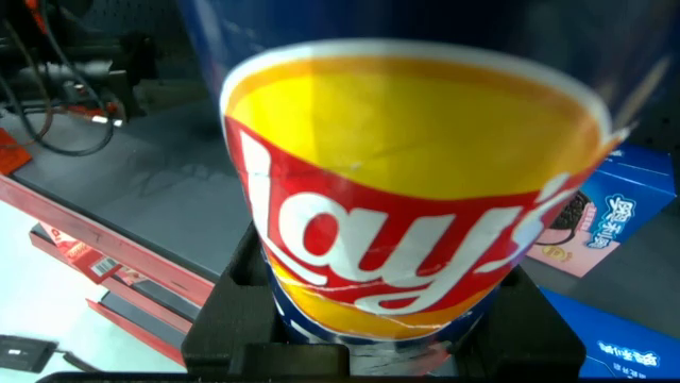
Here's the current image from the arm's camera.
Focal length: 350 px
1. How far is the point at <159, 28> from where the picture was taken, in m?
About 0.511 m
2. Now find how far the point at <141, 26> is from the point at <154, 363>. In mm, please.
About 1129 mm
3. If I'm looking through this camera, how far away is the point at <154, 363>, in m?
About 1.189 m
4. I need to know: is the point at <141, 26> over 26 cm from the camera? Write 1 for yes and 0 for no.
1
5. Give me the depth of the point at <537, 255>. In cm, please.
About 36.0 cm
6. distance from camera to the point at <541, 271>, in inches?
About 13.8 in
